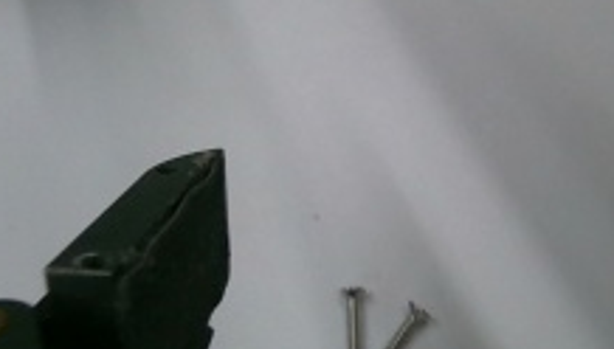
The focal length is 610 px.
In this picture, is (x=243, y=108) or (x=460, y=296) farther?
(x=243, y=108)

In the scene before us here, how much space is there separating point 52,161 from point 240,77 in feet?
0.23

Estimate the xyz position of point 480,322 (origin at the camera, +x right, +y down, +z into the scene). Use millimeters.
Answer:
(45, 38, 157)

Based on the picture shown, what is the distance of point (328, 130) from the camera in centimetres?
19.7

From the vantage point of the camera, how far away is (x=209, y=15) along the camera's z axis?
0.23 metres

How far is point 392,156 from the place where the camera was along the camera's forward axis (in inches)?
7.34

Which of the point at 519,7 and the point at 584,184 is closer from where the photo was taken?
the point at 584,184

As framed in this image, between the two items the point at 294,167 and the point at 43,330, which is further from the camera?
the point at 294,167

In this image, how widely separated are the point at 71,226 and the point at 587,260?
155 millimetres

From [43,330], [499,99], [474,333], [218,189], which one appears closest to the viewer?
[43,330]

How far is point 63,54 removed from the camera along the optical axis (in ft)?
0.80

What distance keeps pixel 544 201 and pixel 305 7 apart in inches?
4.46

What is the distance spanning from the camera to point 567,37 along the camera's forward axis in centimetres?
19.1

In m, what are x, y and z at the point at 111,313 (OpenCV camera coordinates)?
(-0.020, 0.015, 0.068)

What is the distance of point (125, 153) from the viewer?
0.697ft

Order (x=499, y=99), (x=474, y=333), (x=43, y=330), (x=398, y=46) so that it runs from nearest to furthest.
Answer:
(x=43, y=330), (x=474, y=333), (x=499, y=99), (x=398, y=46)

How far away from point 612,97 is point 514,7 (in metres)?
0.05

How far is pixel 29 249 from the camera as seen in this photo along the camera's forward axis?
20.3cm

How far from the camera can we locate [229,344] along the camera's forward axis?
0.17 meters

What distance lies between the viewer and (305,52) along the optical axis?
0.706 ft

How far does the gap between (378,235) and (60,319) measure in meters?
0.12

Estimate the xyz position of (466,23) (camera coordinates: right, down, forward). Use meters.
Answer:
(0.055, -0.052, 0.204)
